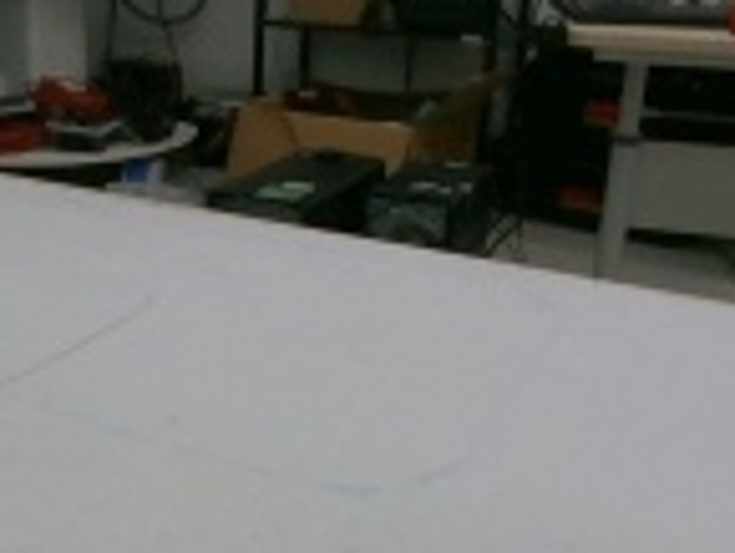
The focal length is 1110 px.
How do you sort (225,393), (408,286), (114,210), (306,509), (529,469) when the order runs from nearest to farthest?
(306,509) → (529,469) → (225,393) → (408,286) → (114,210)

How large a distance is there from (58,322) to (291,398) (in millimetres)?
96

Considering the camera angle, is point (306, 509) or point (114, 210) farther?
point (114, 210)

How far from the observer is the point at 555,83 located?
2880 millimetres

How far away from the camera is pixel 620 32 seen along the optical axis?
142.3 centimetres

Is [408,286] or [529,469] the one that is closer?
[529,469]

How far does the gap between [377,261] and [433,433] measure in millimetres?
157

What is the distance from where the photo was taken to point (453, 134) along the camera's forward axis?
9.364 ft

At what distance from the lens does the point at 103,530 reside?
9.51 inches

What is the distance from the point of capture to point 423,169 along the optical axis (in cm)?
201.3

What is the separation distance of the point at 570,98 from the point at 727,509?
2.682 meters

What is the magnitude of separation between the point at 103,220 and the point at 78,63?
9.529ft

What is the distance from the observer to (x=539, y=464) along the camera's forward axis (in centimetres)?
29.1

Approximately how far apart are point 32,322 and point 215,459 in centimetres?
11.4

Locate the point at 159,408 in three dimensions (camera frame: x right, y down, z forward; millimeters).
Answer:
(-59, 37, 305)

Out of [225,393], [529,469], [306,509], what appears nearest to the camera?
[306,509]

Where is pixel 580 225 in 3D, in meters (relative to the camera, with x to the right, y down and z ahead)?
(0.536, -0.130, 2.975)

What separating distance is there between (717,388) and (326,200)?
1420mm

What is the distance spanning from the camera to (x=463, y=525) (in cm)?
25.8

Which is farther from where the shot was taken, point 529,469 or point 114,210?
point 114,210

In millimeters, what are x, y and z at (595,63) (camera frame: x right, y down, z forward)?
(546, -523, 2838)

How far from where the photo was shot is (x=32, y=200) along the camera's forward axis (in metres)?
0.508

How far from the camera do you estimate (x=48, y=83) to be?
9.271 feet
